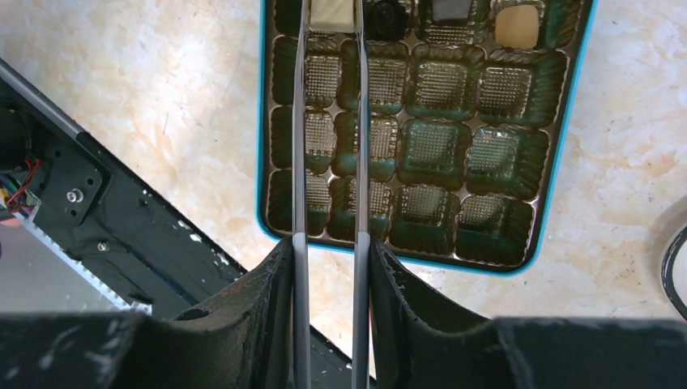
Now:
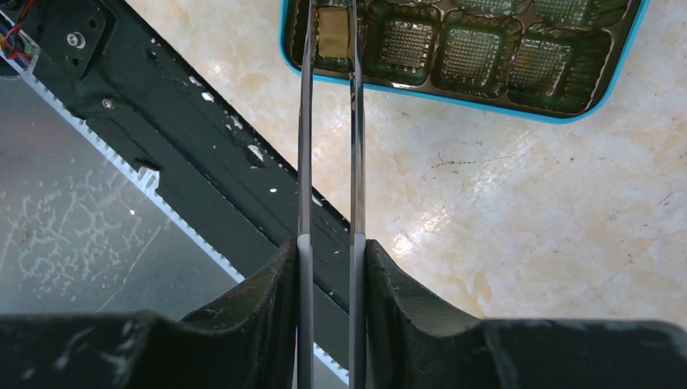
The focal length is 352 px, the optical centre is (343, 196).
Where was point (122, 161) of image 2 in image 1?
[116, 296]
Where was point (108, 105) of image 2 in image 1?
[103, 248]
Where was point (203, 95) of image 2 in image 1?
[191, 236]
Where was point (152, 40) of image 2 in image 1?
[144, 191]
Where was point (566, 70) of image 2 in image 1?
[507, 214]
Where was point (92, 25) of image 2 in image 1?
[90, 183]
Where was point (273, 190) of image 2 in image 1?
hidden
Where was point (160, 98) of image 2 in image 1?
[152, 240]
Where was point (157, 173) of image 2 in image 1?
[149, 306]
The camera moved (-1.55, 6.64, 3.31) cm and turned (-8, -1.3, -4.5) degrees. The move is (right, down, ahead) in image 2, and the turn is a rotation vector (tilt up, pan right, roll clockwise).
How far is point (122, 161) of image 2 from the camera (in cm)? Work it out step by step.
In image 1: (116, 296)
Lens distortion: small
With the camera's turn undone = (116, 296) rotated by (8, 1.3, 4.5) degrees = (128, 227)
Parallax in y = 227 - 161 = 66 px
Pixels from centre = 227 - 196 = 31 px
Depth = (focal length × move down - pixels from centre × move ahead) / parallax = (352 × 6.64 - 31 × 3.31) / 66 = (2337.28 - 102.61) / 66 = 2234.67 / 66 = 33.9 cm
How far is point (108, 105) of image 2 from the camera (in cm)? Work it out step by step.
In image 1: (103, 248)
Lens distortion: small
With the camera's turn undone = (103, 248) rotated by (8, 1.3, 4.5) degrees = (115, 180)
Parallax in y = 180 - 105 = 75 px
Pixels from centre = 180 - 196 = -16 px
Depth = (focal length × move down - pixels from centre × move ahead) / parallax = (352 × 6.64 - (-16) × 3.31) / 75 = (2337.28 - (-52.96)) / 75 = 2390.24 / 75 = 31.9 cm
